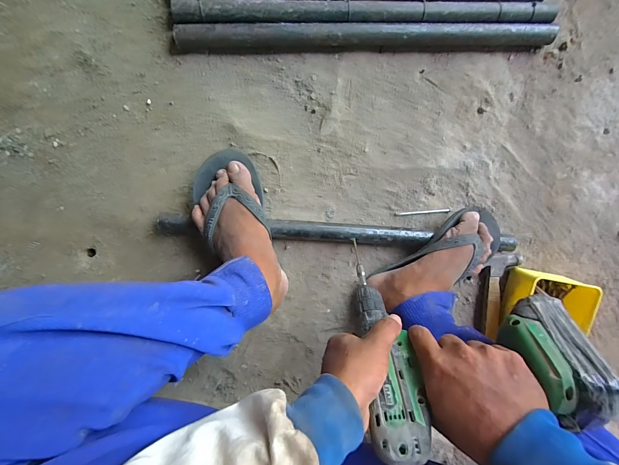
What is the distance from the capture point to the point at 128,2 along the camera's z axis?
46.7 cm

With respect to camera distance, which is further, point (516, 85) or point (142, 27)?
point (516, 85)

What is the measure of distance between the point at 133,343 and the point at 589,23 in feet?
2.640

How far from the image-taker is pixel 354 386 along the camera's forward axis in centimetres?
27.5

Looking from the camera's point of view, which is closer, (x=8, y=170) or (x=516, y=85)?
(x=8, y=170)

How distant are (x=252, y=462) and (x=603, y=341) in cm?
70.5

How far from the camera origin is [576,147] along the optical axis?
54.6 centimetres

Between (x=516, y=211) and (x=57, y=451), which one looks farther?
(x=516, y=211)

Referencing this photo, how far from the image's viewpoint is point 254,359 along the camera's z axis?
55.4cm

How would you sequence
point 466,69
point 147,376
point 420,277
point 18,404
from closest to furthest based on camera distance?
point 18,404 < point 147,376 < point 420,277 < point 466,69

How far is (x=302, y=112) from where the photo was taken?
0.506 meters

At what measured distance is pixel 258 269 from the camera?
418mm

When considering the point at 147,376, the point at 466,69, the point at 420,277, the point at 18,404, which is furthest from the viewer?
the point at 466,69

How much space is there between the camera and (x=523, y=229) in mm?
562

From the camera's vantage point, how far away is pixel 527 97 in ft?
1.760

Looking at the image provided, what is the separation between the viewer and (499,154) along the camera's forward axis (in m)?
0.543

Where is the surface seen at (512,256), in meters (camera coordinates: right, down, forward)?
(0.355, 0.042, 0.544)

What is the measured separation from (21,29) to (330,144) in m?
0.483

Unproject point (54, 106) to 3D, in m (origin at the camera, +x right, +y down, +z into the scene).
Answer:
(-0.385, -0.190, 0.470)

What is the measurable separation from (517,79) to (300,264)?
0.489 meters

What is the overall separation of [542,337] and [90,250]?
62.9 centimetres

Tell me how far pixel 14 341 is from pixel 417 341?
329 millimetres

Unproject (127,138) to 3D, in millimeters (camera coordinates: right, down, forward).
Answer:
(-285, -148, 487)
